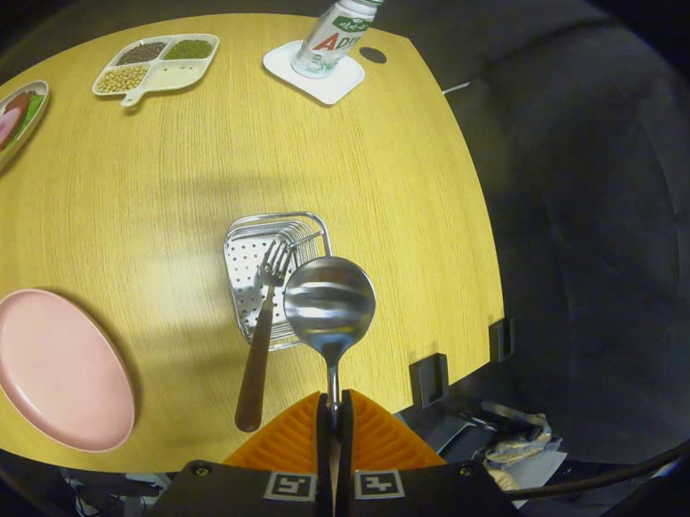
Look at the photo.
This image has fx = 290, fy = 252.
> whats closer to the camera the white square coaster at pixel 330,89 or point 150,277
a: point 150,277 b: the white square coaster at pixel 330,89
a
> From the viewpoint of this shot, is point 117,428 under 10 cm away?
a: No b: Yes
a
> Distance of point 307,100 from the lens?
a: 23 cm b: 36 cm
b
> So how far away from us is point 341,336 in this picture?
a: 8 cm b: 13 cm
b
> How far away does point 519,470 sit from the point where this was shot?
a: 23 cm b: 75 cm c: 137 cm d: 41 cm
b
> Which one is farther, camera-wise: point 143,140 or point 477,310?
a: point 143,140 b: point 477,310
b
